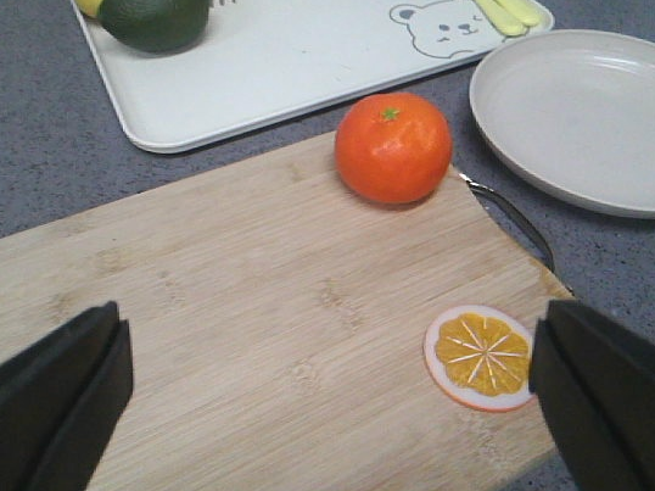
Give the 3D distance separating the spot at pixel (278,11) and the spot at pixel (527,483). [centimeters] Digits only. -> 42.5
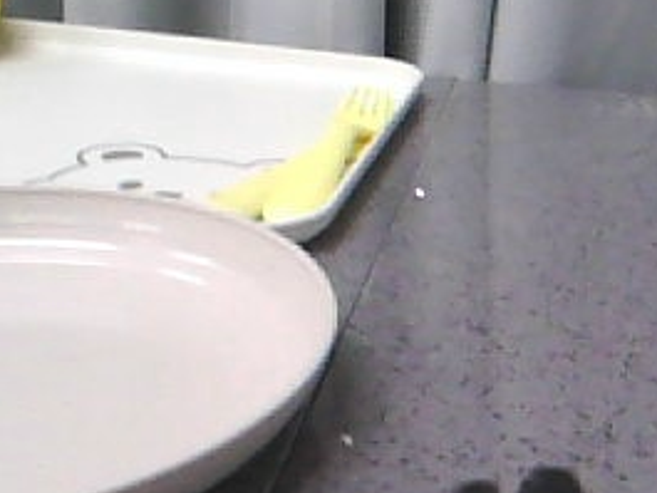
Give the 3D distance separating the spot at pixel (38,328) and the spot at pixel (100,385). [centimeters] Digits only. -> 4.5
